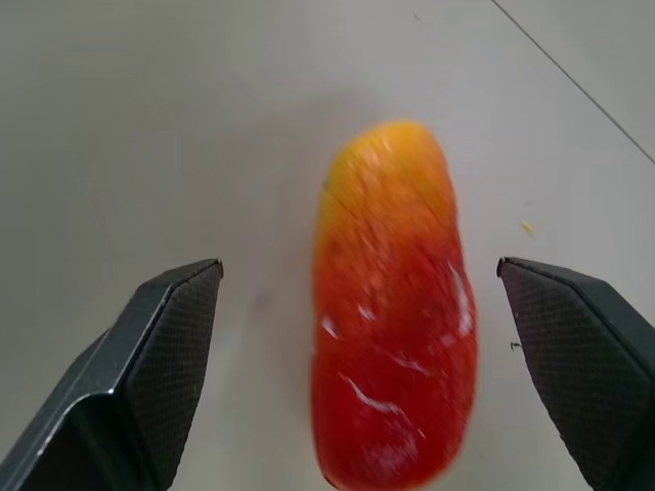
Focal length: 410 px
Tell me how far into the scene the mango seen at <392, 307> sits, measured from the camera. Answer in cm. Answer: Estimated at 10.3 cm.
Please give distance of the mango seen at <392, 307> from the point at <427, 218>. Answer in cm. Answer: 3.1 cm
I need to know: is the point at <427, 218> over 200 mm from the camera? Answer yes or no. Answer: No
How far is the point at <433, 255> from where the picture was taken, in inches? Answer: That's 4.3 in.
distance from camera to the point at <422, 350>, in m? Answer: That's 0.102 m.
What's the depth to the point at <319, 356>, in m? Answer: 0.104 m from the camera.
